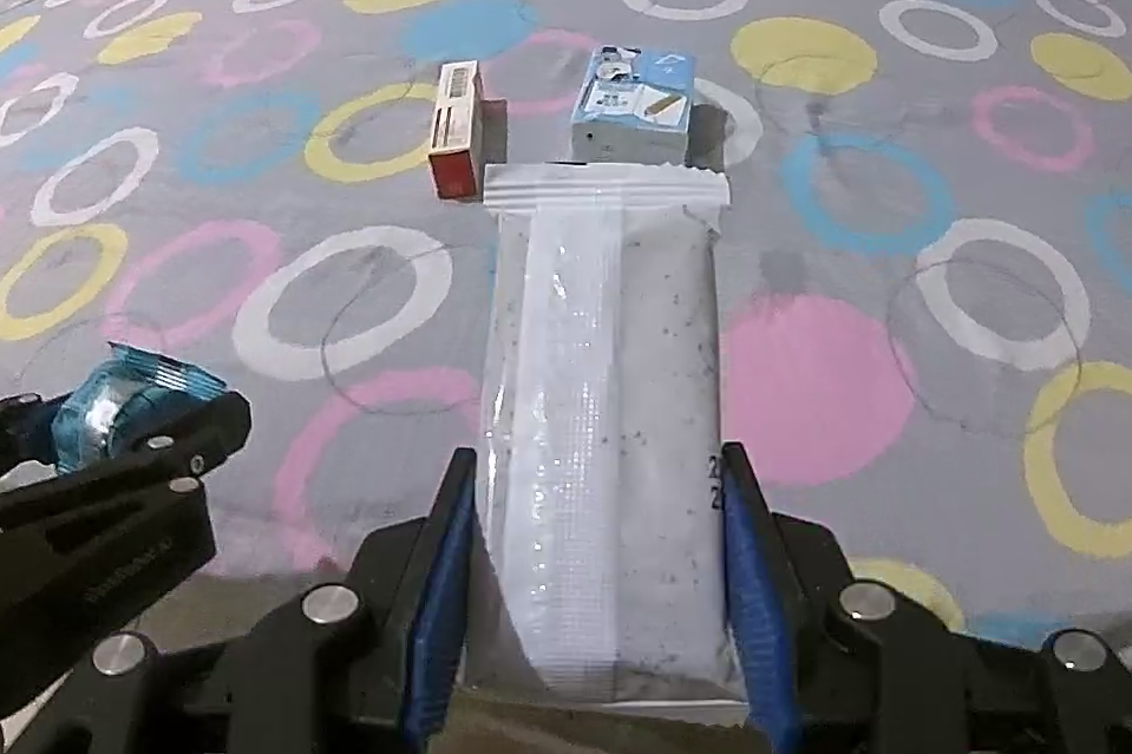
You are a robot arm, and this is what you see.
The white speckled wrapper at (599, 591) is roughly 4 centimeters across.
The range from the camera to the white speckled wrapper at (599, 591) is 9 centimeters.
